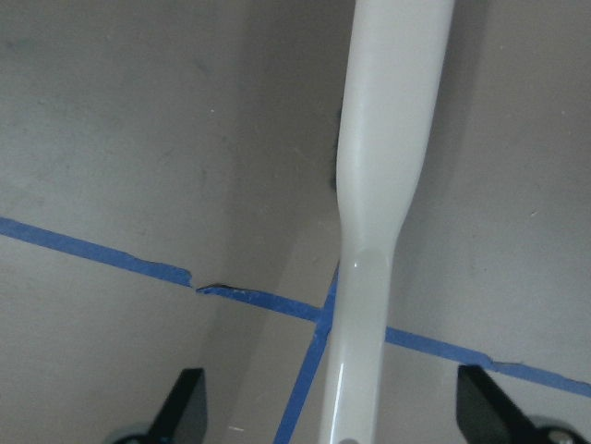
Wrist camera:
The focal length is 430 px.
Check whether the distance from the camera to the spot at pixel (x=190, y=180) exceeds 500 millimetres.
no
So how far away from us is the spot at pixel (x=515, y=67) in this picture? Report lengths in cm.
Close to 22.4 centimetres.
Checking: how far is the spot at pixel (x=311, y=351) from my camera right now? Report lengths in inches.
It's roughly 10.3 inches from the lens.
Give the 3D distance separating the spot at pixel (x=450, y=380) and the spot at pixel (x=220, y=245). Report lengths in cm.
Around 16.7 centimetres.
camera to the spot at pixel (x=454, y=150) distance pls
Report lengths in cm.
Around 23.3 centimetres.
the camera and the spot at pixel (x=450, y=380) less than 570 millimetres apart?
yes
